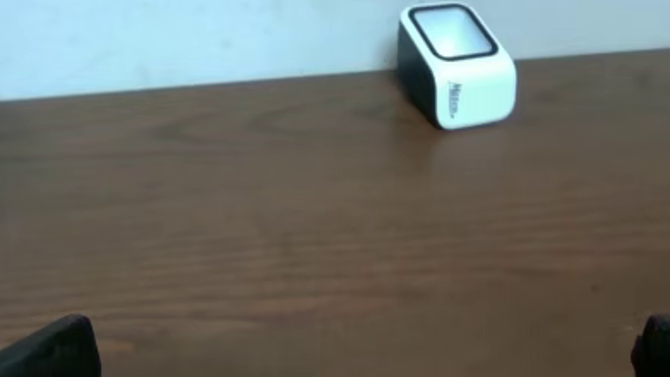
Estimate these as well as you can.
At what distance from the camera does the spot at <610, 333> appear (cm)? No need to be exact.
33 centimeters
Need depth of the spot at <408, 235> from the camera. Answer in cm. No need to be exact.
40 centimeters
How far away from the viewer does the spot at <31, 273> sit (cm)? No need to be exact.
38 centimeters
